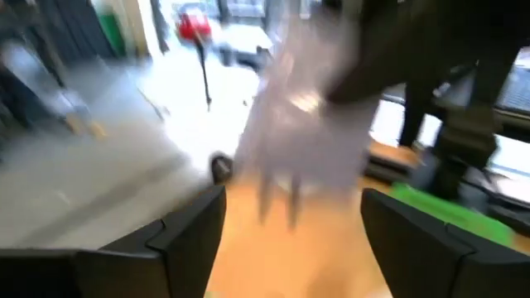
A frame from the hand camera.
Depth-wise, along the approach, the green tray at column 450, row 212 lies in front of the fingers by 10 in.
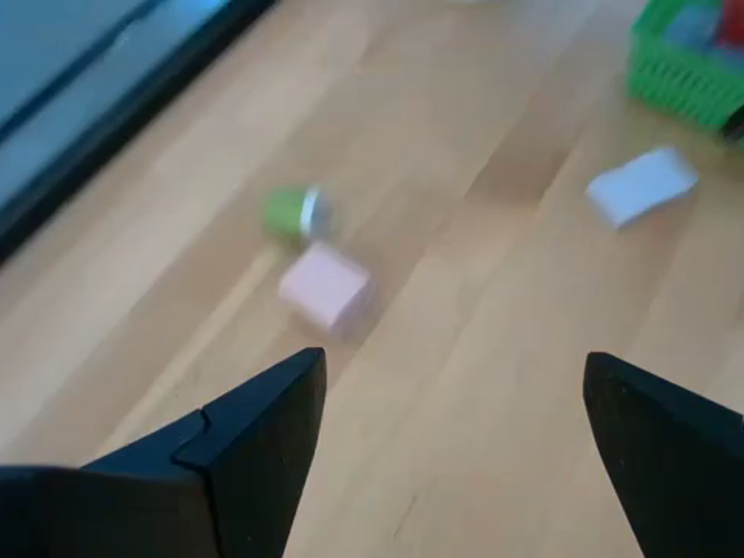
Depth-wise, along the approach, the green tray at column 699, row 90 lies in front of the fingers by 11 in.
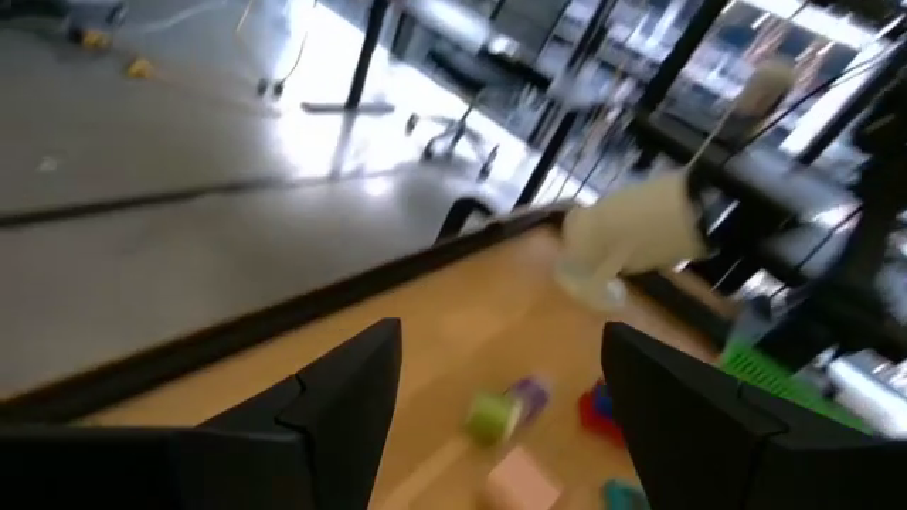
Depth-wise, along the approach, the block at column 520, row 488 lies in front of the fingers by 6 in.
